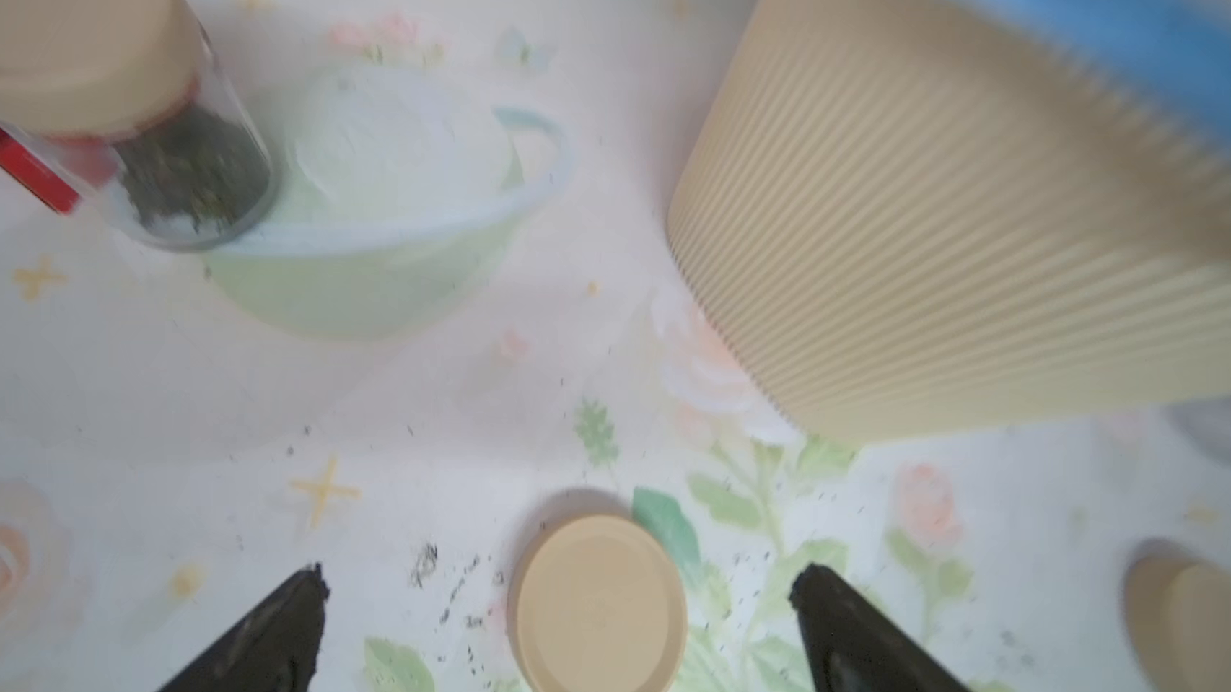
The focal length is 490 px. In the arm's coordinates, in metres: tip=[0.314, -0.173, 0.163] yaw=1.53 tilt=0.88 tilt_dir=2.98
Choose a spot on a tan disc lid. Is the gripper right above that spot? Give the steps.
Tan disc lid: at (599, 610)
Going straight down, the gripper lands at: (525, 567)
Gap right in the image ~ 0.036 m
Gap up in the image ~ -0.018 m
Image right, in the arm's axes = (cos(yaw), sin(yaw)) = (cos(1.53), sin(1.53)) = (0.041, 0.999)
Image up, in the arm's axes = (-sin(yaw), cos(yaw)) = (-0.999, 0.041)
Move = gap right * image right + gap up * image up = 0.036 * (0.041, 0.999) + (-0.018) * (-0.999, 0.041) = (0.019, 0.035) m
Target = tip + move = (0.314, -0.173) + (0.019, 0.035) = (0.333, -0.138) m
Distance to move = sqrt(0.019**2 + 0.035**2) = 0.040 m
Lined up (within 0.02 m)? 0.040 >= 0.02, so no
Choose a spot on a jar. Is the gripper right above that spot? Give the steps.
Jar: at (60, 29)
Going straight down, the gripper lands at: (525, 567)
Gap right in the image ~ -0.185 m
Gap up in the image ~ 0.176 m
Image right, in the arm's axes = (cos(yaw), sin(yaw)) = (cos(1.53), sin(1.53)) = (0.041, 0.999)
Image up, in the arm's axes = (-sin(yaw), cos(yaw)) = (-0.999, 0.041)
Move = gap right * image right + gap up * image up = -0.185 * (0.041, 0.999) + 0.176 * (-0.999, 0.041) = (-0.183, -0.178) m
Target = tip + move = (0.314, -0.173) + (-0.183, -0.178) = (0.131, -0.351) m
Distance to move = sqrt((-0.183)**2 + (-0.178)**2) = 0.255 m
Lined up (within 0.02 m)? 0.255 >= 0.02, so no
